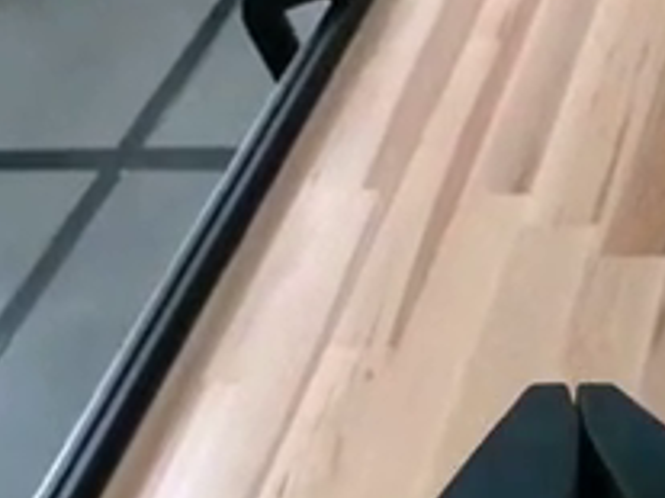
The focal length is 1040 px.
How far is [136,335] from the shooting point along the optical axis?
63.3 centimetres

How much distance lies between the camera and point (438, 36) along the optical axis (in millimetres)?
730

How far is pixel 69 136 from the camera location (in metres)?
2.60

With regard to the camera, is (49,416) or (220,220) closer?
(220,220)

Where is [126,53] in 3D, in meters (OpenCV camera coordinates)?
(-0.512, -0.500, 2.767)

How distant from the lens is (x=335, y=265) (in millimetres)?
618

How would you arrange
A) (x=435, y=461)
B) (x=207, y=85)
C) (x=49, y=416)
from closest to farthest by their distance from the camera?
(x=435, y=461)
(x=49, y=416)
(x=207, y=85)

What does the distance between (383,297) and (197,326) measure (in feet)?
0.39

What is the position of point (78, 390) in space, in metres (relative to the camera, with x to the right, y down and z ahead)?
(-0.452, 0.258, 1.979)

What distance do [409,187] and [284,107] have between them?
0.13 meters

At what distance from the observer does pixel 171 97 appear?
8.318 feet

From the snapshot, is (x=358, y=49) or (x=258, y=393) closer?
(x=258, y=393)

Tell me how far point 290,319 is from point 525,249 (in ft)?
0.46

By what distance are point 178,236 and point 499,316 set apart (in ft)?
5.48

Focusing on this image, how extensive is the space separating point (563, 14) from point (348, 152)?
0.569 ft

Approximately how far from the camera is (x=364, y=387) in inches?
21.54

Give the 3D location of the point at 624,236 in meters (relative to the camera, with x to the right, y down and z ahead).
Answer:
(0.156, -0.007, 0.538)

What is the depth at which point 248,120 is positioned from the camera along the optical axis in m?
2.34

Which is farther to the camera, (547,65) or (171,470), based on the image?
(547,65)

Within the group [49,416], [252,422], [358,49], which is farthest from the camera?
[49,416]

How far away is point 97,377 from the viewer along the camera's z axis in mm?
1978

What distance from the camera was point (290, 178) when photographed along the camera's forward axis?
694mm

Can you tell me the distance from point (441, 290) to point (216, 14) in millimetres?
2278
